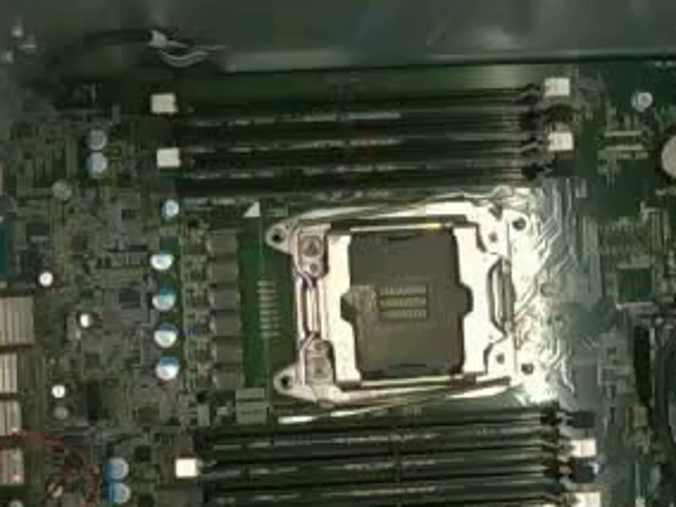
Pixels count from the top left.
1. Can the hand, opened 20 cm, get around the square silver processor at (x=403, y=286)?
yes
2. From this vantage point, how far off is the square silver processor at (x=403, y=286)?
~35.9 cm
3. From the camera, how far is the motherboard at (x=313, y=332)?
~35.6 cm
